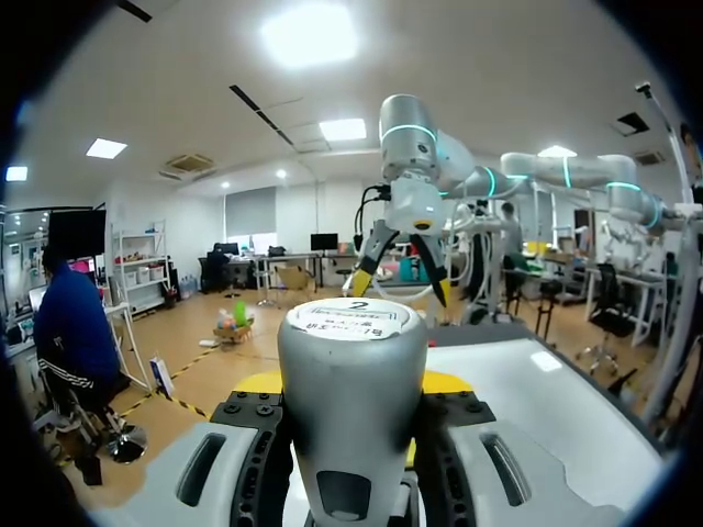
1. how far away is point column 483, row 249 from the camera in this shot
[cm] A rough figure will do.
about 201 centimetres
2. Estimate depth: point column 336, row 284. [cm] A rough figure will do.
about 509 centimetres
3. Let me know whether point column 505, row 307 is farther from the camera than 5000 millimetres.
no
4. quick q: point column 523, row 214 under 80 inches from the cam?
no
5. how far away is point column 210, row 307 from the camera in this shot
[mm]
about 3471 millimetres
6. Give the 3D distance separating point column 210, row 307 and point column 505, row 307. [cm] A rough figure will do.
about 448 centimetres
